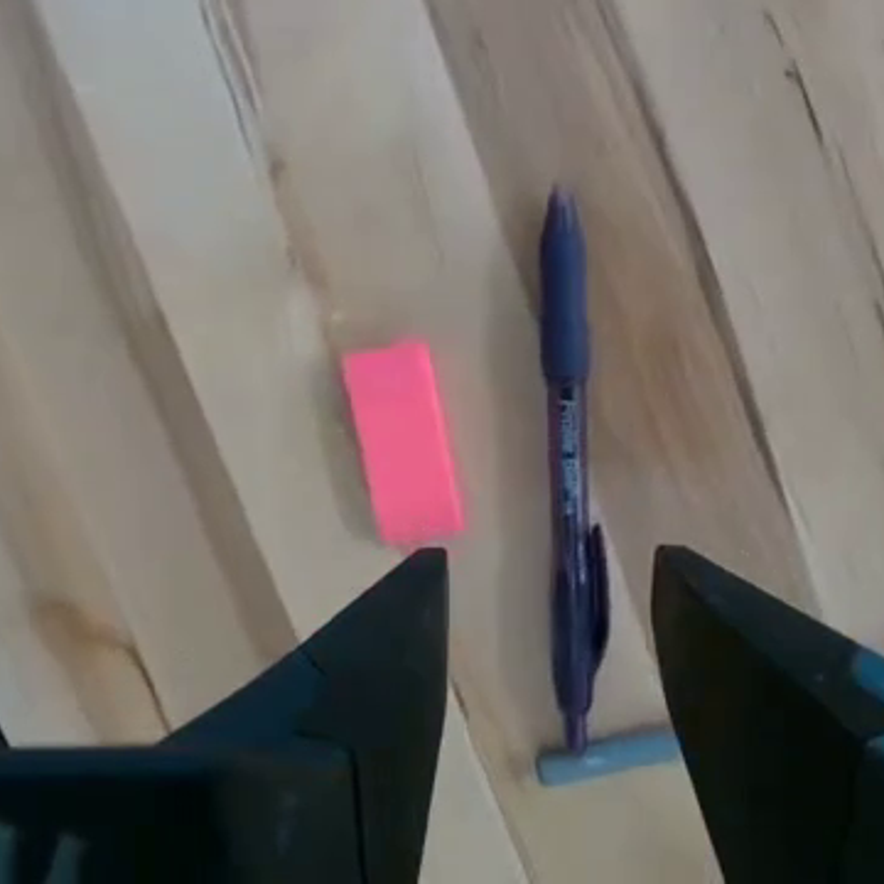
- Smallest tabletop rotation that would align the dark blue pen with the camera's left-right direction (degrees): 86
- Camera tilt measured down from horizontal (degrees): 77
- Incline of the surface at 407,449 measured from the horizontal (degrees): 2
